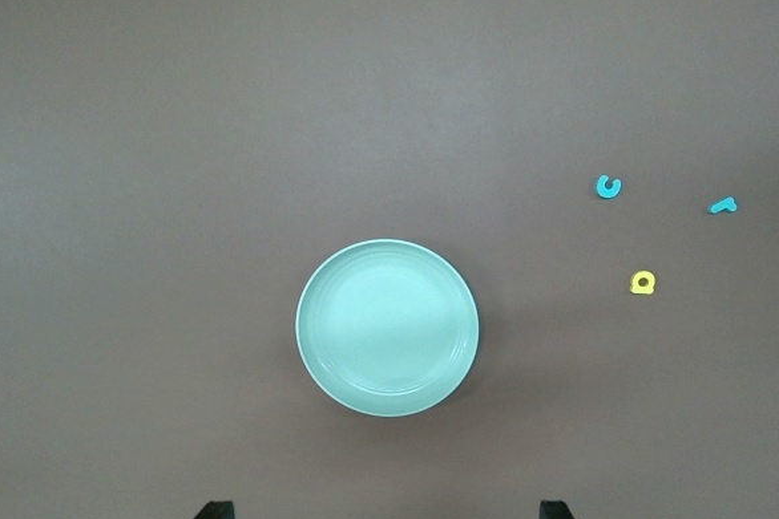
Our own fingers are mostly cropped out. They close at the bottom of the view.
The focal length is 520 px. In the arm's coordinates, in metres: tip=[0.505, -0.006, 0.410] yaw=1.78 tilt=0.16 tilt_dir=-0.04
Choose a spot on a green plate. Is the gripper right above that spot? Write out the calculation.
Green plate: at (388, 328)
Where the gripper would land: (426, 283)
Error right in the image ≈ -0.043 m
Error up in the image ≈ -0.050 m
Image right, in the arm's axes = (cos(yaw), sin(yaw)) = (cos(1.78), sin(1.78)) = (-0.208, 0.978)
Image up, in the arm's axes = (-sin(yaw), cos(yaw)) = (-0.978, -0.208)
Move = error right × image right + error up × image up = -0.043 × (-0.208, 0.978) + (-0.050) × (-0.978, -0.208) = (0.058, -0.032) m
New position = tip + move = (0.505, -0.006) + (0.058, -0.032) = (0.563, -0.038) m
Length of the move = √(0.058² + (-0.032)²) = 0.066 m
Lined up (within 0.02 m)? 0.066 ≥ 0.02, so no
